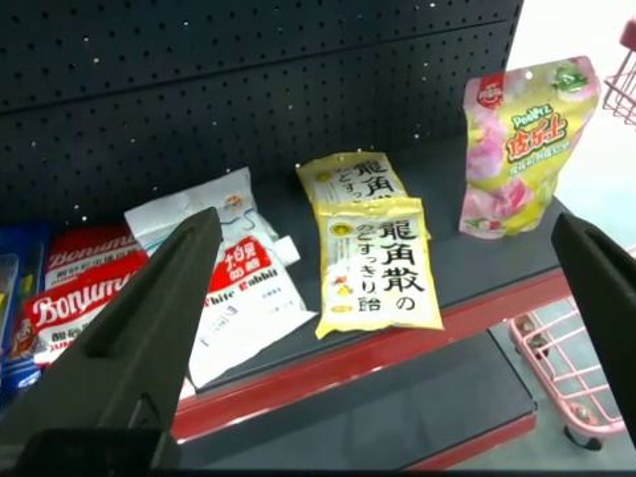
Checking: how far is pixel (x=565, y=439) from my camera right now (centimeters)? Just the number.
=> 82.5
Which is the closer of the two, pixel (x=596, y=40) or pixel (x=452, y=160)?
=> pixel (x=452, y=160)
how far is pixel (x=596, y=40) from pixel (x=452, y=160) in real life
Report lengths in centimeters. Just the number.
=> 239.1
